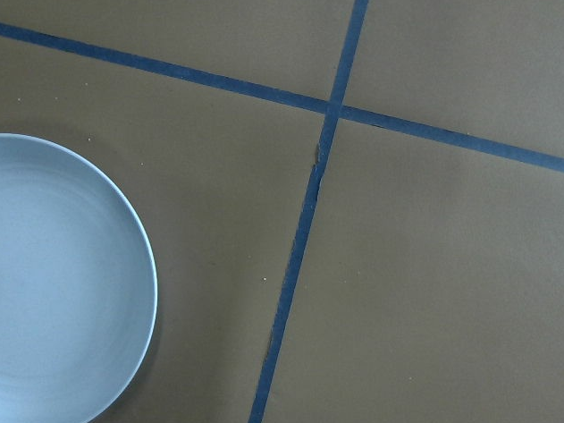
- distance camera the spot at pixel 433,368
Report lengths in m.
- 0.325 m.
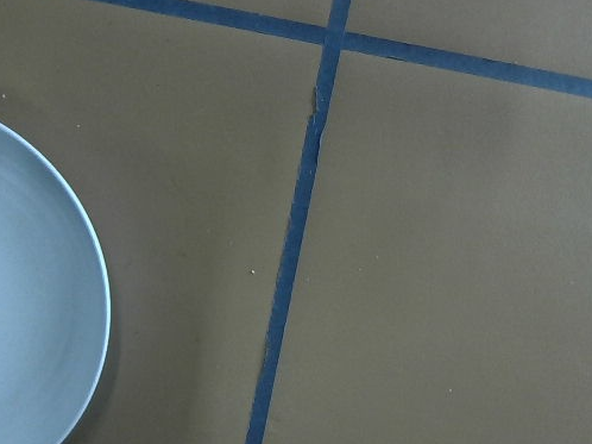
- distance camera the spot at pixel 303,19
Report lengths in m.
- 0.312 m.
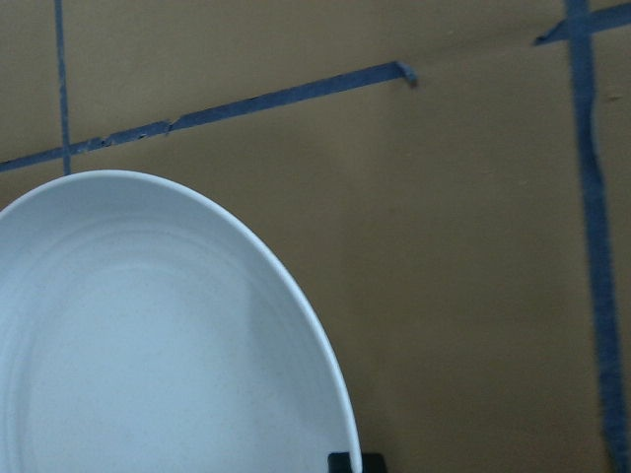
- distance camera the spot at pixel 615,430
Report lengths in m.
- 0.210 m.
